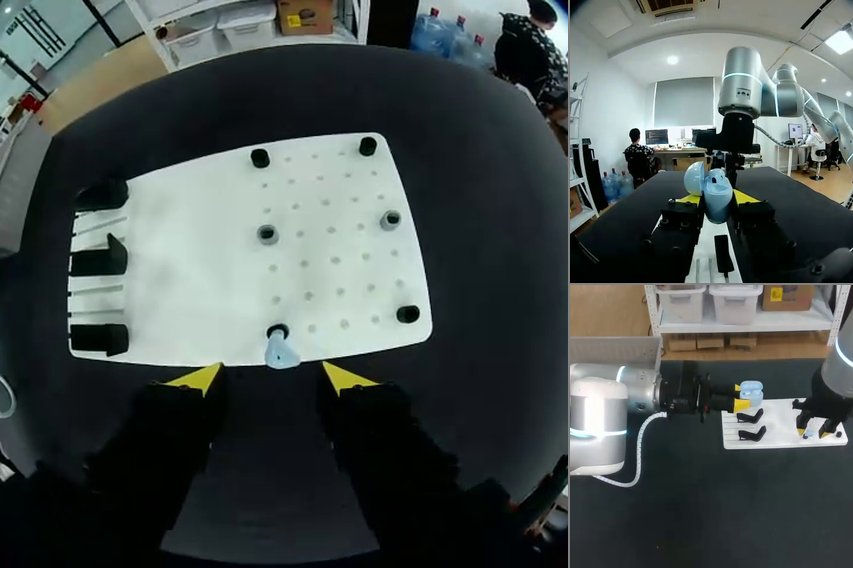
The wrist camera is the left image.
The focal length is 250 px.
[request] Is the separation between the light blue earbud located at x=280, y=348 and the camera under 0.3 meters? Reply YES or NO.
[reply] YES
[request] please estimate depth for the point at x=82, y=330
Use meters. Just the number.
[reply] 0.142
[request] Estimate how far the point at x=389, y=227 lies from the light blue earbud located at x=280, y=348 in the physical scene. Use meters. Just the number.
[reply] 0.102
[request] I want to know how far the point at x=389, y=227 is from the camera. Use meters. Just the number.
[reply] 0.149
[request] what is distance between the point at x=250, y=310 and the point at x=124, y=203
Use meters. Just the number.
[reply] 0.145
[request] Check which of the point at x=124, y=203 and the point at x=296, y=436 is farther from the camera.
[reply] point at x=124, y=203
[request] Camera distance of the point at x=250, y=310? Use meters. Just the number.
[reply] 0.156
